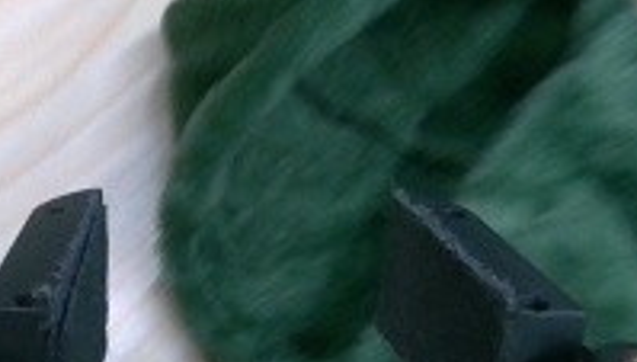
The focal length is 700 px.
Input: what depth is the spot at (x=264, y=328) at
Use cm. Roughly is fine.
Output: 15
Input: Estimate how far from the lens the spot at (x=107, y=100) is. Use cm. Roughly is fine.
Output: 18
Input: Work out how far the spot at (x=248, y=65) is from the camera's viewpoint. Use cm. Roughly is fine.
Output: 15
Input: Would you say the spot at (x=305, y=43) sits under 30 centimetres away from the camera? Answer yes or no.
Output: Yes.
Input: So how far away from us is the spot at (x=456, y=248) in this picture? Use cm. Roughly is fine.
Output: 9
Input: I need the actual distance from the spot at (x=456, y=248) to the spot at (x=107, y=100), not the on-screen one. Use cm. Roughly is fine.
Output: 12
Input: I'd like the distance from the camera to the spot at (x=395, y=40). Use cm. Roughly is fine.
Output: 19
